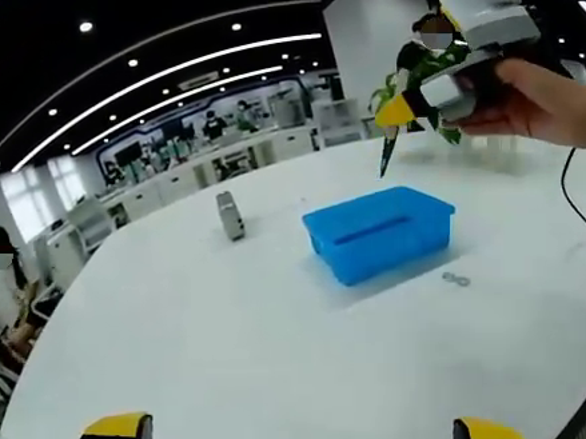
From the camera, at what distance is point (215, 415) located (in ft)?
0.605

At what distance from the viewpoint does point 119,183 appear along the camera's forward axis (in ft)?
16.144

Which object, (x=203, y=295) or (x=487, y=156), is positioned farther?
(x=487, y=156)

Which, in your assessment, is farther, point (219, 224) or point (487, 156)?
point (487, 156)

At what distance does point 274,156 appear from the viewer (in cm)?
280.3

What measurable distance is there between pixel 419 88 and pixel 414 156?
2.092 ft

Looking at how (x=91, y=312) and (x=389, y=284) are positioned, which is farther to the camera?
(x=91, y=312)

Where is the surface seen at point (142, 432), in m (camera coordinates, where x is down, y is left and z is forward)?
(0.066, 0.052, 0.063)

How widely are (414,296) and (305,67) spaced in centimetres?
570.5

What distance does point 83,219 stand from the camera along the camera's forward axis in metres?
2.342

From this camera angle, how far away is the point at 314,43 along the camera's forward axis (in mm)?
4825

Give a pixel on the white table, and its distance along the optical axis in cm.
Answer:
[262, 376], 21.5 cm

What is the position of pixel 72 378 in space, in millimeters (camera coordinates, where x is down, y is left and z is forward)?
(198, 321, 261)

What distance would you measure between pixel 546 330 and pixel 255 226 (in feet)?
1.613

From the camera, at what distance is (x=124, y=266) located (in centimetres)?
58.1

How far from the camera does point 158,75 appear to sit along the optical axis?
399.4 cm

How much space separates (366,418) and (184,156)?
5.626 m

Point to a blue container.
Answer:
(381, 231)

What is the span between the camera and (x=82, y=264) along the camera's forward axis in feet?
7.881
